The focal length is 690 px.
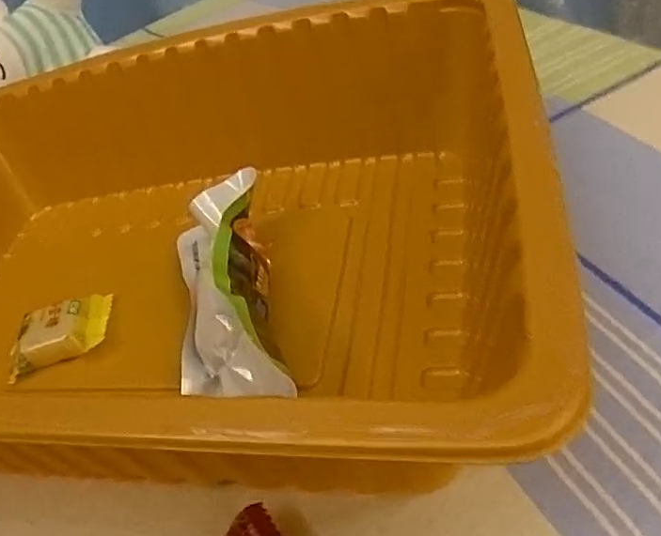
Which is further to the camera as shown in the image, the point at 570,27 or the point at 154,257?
the point at 570,27

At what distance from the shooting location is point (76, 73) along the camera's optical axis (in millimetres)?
309

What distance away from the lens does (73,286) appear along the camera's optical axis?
289 mm

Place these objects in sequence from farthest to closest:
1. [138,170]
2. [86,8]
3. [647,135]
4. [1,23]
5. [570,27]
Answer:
1. [86,8]
2. [1,23]
3. [570,27]
4. [138,170]
5. [647,135]

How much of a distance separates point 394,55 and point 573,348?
18.5 cm

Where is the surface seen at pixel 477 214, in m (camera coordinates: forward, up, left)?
(0.249, 0.020, -0.052)

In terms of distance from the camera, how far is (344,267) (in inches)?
10.08

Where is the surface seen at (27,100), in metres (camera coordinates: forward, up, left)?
(0.319, 0.088, 0.144)

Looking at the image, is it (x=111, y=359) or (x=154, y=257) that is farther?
(x=154, y=257)

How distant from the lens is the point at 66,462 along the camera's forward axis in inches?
7.59

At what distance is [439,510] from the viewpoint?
0.175 m

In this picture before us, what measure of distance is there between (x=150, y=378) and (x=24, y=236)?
0.483 feet

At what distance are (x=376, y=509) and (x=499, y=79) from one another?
0.432 ft

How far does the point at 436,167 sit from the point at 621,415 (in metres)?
0.138

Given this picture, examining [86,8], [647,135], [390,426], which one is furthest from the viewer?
[86,8]

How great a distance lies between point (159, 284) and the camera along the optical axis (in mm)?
272

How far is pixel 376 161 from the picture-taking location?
30.3 centimetres

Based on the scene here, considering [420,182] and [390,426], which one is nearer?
[390,426]

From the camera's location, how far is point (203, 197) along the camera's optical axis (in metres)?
0.257

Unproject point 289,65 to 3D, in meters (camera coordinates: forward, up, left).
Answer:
(0.291, 0.087, 0.015)

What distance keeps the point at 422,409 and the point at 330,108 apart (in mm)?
199

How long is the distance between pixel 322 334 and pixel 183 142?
0.437 ft

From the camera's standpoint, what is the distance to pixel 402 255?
0.254m
